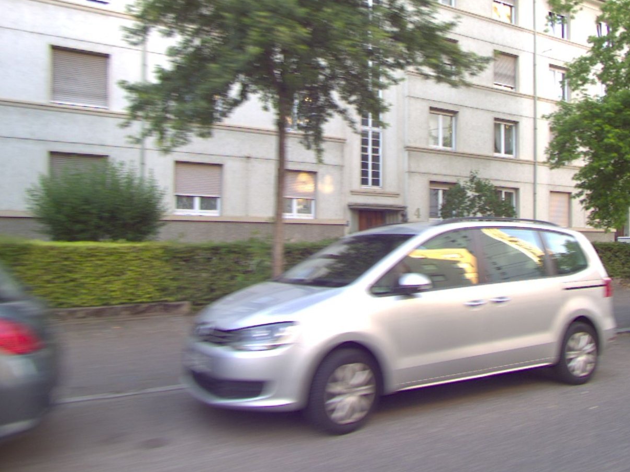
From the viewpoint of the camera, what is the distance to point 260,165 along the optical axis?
1803 cm

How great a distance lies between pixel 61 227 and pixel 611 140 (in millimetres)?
14762

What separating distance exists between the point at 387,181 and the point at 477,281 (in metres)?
16.0

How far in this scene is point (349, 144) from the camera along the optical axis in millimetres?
19842

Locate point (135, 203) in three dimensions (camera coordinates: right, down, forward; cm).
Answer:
(-403, -70, 1171)

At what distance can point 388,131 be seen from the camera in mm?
20754

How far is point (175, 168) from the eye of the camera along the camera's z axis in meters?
16.9

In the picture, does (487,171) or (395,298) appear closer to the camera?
(395,298)

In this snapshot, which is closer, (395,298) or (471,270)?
(395,298)

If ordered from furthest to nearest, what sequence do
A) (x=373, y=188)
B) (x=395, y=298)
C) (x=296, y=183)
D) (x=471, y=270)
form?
(x=373, y=188)
(x=296, y=183)
(x=471, y=270)
(x=395, y=298)

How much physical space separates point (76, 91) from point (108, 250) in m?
8.65

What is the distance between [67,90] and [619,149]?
1627cm

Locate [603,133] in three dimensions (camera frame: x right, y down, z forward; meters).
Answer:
(8.34, -2.87, 14.61)

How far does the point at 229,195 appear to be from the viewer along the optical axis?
17540mm

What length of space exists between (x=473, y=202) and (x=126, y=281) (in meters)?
13.4

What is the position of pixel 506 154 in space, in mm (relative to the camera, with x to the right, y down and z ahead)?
(8855, -3615, 23449)

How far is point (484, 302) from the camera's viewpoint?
15.6 ft

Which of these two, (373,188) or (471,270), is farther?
(373,188)

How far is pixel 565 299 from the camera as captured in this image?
535 centimetres

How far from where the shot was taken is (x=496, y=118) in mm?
23372

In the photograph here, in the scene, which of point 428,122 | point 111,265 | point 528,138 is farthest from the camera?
point 528,138

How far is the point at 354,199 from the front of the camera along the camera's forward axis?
65.2ft

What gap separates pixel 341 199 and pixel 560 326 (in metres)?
14.6
